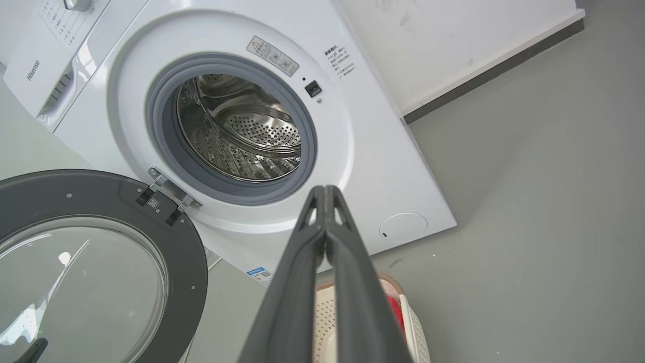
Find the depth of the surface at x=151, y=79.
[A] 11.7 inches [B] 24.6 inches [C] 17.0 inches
C

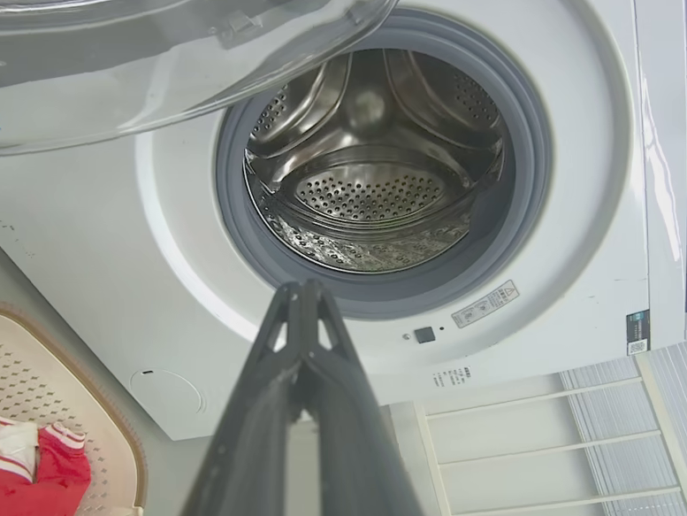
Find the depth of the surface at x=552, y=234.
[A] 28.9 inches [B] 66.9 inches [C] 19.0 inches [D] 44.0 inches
C

